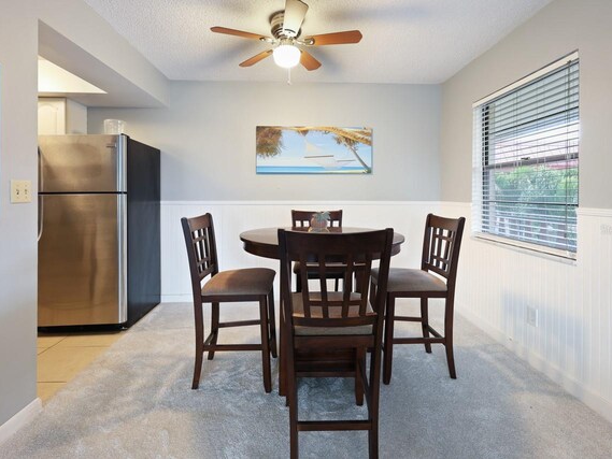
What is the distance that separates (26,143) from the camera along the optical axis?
175cm

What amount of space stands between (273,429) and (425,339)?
1012 millimetres

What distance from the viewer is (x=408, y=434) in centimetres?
164

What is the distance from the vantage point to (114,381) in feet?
7.06

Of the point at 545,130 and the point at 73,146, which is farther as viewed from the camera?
the point at 73,146

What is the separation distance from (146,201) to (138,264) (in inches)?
23.9

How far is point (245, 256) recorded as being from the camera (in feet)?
12.7

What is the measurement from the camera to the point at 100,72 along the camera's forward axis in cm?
270

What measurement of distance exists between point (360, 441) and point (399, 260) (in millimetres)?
2579

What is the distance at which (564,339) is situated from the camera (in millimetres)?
2108

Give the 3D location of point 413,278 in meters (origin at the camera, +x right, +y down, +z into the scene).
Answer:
(0.66, 0.30, 2.22)

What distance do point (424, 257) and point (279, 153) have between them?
6.41 feet

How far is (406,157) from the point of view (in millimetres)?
3913

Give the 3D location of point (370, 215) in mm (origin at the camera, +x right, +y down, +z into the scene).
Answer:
(698, -150, 3915)

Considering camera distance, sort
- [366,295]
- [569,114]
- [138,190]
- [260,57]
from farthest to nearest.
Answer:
[138,190] → [260,57] → [569,114] → [366,295]

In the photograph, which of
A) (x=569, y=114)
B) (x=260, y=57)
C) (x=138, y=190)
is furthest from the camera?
(x=138, y=190)

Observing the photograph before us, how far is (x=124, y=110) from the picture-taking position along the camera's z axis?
3.74 metres

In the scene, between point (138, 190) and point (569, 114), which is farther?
point (138, 190)

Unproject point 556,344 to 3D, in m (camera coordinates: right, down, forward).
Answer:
(1.50, 0.69, 2.16)

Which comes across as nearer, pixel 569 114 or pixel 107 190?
pixel 569 114

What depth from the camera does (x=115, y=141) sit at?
289 centimetres

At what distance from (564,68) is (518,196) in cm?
88

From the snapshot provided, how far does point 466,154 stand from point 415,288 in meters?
1.81
